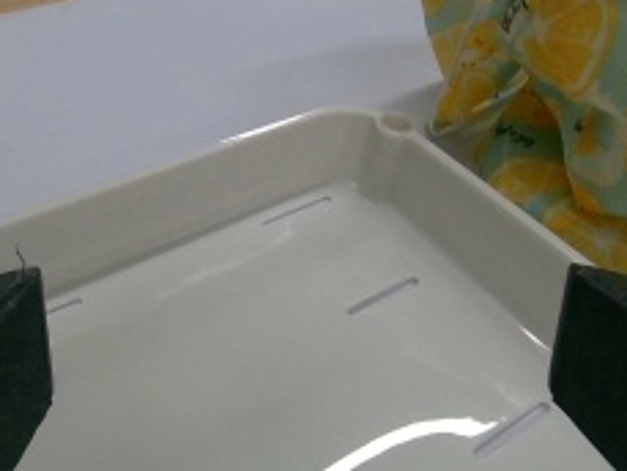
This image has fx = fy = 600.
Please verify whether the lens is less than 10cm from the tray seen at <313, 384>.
No.
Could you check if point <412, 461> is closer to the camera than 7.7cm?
No.
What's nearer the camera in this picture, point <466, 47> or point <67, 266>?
point <67, 266>
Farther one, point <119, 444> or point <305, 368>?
point <305, 368>
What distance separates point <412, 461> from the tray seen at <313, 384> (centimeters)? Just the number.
3.9
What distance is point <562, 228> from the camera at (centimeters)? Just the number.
24.7
